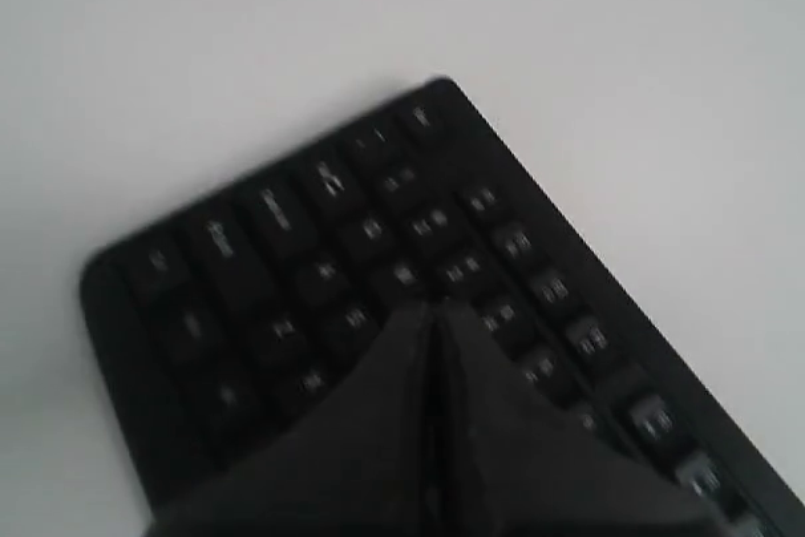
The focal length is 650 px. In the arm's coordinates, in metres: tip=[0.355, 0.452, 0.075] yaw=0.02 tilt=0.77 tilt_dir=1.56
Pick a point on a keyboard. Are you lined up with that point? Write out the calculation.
Keyboard: pixel (231, 311)
Spot straight below the gripper: (413, 423)
Offset right in the picture: about -0.054 m
Offset up in the picture: about 0.030 m
Picture right, in the arm's axes = (cos(yaw), sin(yaw)) = (cos(0.02), sin(0.02)) = (1.000, 0.020)
Picture up, in the arm's axes = (-sin(yaw), cos(yaw)) = (-0.020, 1.000)
Move = offset right * picture right + offset up * picture up = -0.054 * (1.000, 0.020) + 0.030 * (-0.020, 1.000) = (-0.055, 0.029) m
New position = tip + move = (0.355, 0.452) + (-0.055, 0.029) = (0.300, 0.481) m
Length of the move = sqrt((-0.055)^2 + 0.029^2) = 0.062 m
Lined up (within 0.02 m)? 0.062 >= 0.02, so no
